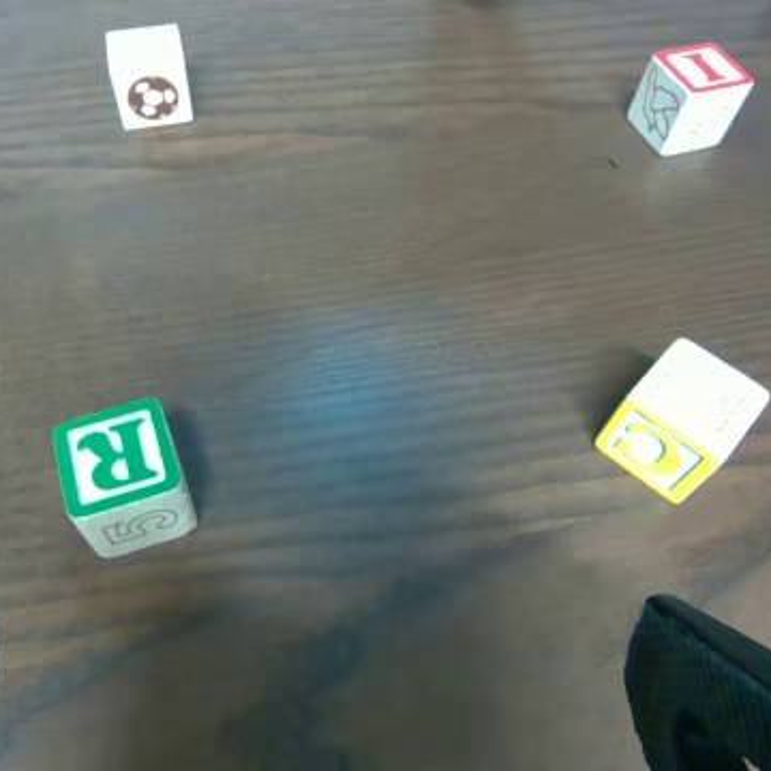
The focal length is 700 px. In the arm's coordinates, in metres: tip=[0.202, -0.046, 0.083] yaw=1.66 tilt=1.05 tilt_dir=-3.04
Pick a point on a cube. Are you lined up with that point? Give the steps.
Cube: pixel (697, 84)
Where the gripper would land if lowered vertically: (301, 734)
Offset right in the image ≈ 0.153 m
Offset up in the image ≈ 0.226 m
Image right, in the arm's axes = (cos(yaw), sin(yaw)) = (cos(1.66), sin(1.66)) = (-0.089, 0.996)
Image up, in the arm's axes = (-sin(yaw), cos(yaw)) = (-0.996, -0.089)
Move = offset right · image right + offset up · image up = 0.153 · (-0.089, 0.996) + 0.226 · (-0.996, -0.089) = (-0.239, 0.132) m
Target = tip + move = (0.202, -0.046) + (-0.239, 0.132) = (-0.037, 0.086) m
Distance to move = √((-0.239)² + 0.132²) = 0.273 m
Lined up (within 0.02 m)? 0.273 ≥ 0.02, so no
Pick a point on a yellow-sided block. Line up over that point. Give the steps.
Yellow-sided block: pixel (649, 448)
Where the gripper would land if lowered vertically: (301, 734)
Offset right in the image ≈ 0.100 m
Offset up in the image ≈ 0.073 m
Image right, in the arm's axes = (cos(yaw), sin(yaw)) = (cos(1.66), sin(1.66)) = (-0.089, 0.996)
Image up, in the arm's axes = (-sin(yaw), cos(yaw)) = (-0.996, -0.089)
Move = offset right · image right + offset up · image up = 0.100 · (-0.089, 0.996) + 0.073 · (-0.996, -0.089) = (-0.082, 0.093) m
Target = tip + move = (0.202, -0.046) + (-0.082, 0.093) = (0.120, 0.047) m
Distance to move = √((-0.082)² + 0.093²) = 0.124 m
Lined up already (within 0.02 m)? 0.124 ≥ 0.02, so no
